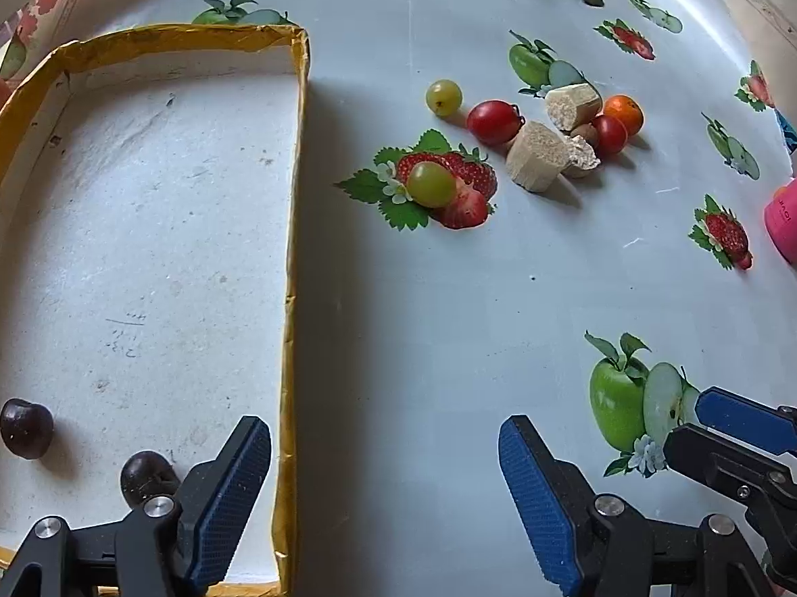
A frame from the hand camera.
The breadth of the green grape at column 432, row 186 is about 26 mm.
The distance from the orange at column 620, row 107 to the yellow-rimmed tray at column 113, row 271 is 365 mm.
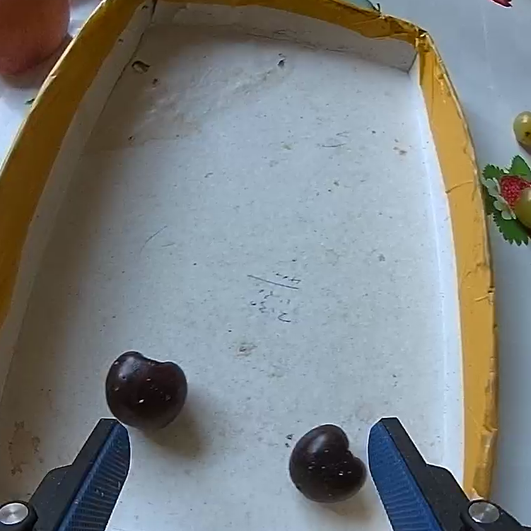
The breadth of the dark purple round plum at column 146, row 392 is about 28 mm.
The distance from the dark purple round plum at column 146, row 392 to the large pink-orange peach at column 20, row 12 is 229 mm.
